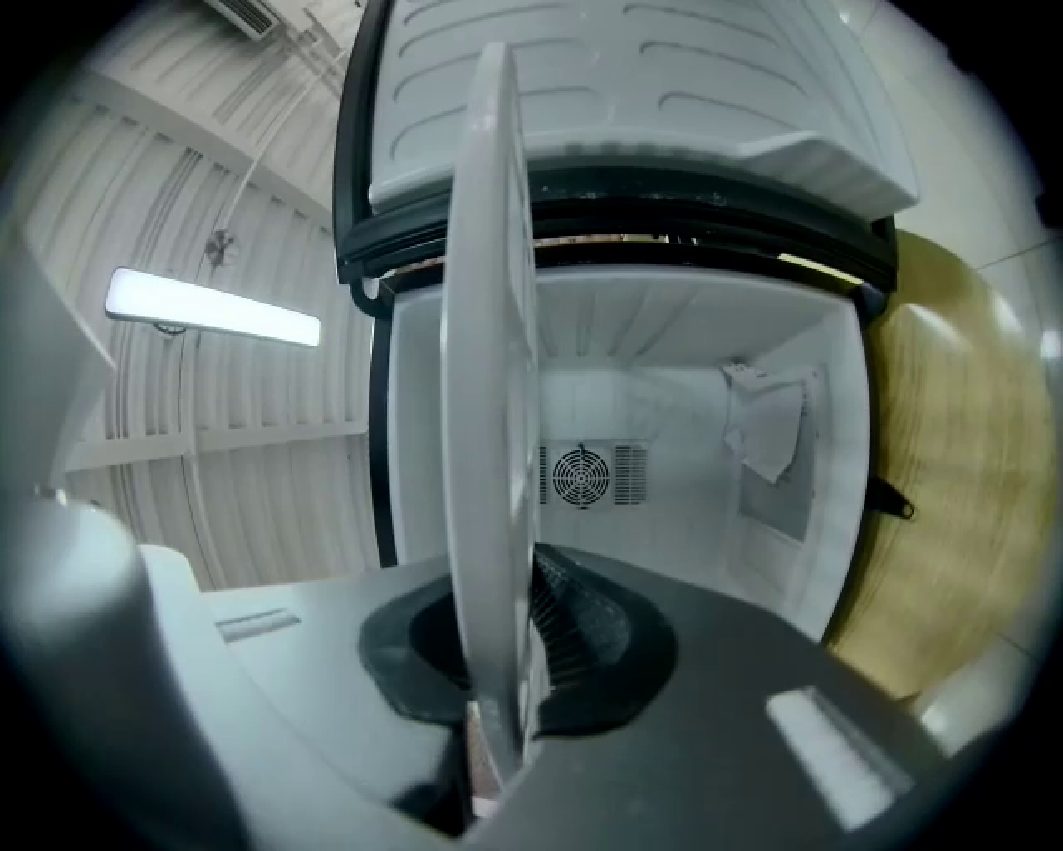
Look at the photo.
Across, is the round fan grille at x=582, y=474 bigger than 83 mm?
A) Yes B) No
B
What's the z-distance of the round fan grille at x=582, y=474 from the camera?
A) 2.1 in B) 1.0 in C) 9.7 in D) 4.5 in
C
